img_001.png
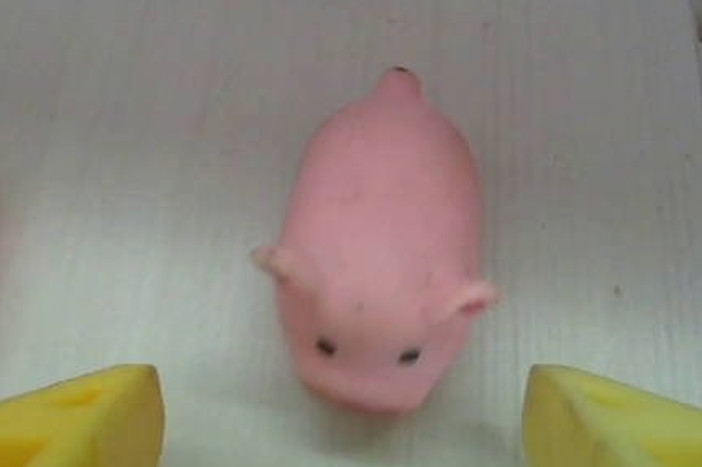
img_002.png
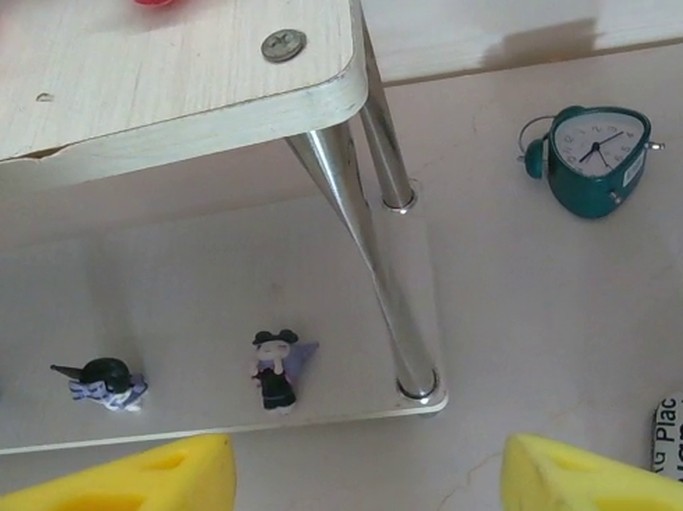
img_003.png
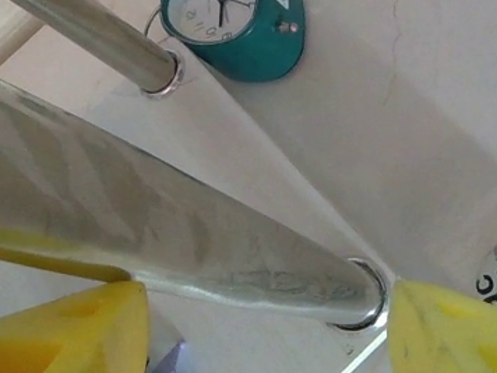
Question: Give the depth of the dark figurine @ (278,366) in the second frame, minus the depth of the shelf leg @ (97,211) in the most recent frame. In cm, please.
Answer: 29.0 cm

